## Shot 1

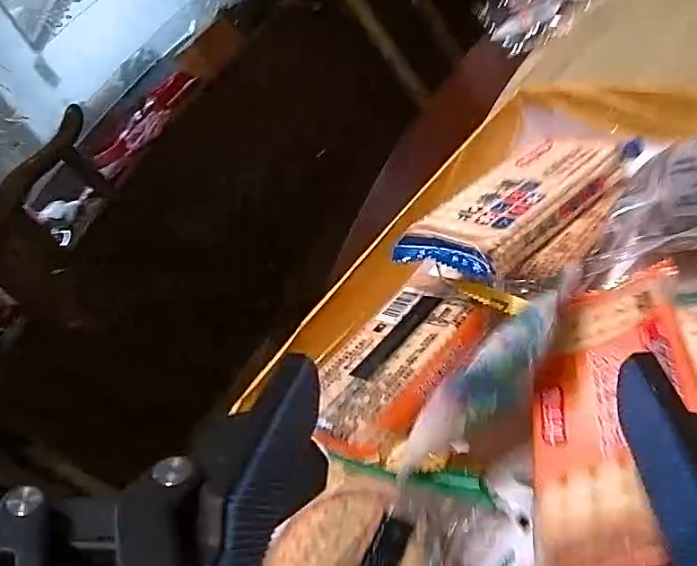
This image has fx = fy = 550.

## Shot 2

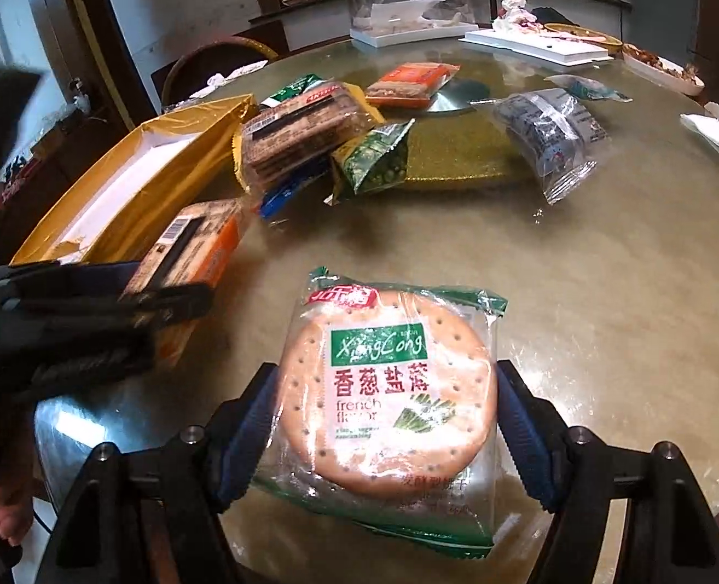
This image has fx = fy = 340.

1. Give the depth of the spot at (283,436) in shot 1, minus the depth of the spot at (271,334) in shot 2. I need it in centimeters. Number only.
-9.6
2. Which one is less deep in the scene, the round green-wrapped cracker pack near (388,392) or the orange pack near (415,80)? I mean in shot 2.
round green-wrapped cracker pack
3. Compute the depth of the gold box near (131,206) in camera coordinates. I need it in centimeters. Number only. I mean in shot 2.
19.4
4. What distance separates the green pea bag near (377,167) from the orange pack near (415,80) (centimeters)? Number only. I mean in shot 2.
19.3
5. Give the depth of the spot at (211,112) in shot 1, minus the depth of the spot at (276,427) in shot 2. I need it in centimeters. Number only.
99.1
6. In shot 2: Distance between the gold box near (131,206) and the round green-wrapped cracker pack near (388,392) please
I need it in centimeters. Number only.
21.5
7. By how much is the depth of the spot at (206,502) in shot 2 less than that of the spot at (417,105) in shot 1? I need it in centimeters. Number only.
156.0
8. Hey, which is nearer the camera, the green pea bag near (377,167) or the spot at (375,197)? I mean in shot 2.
green pea bag near (377,167)
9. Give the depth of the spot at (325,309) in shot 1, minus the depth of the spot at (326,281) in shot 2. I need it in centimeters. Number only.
17.2
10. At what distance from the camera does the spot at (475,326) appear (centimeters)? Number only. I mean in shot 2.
11.7
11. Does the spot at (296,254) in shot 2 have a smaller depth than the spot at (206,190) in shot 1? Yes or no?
Yes
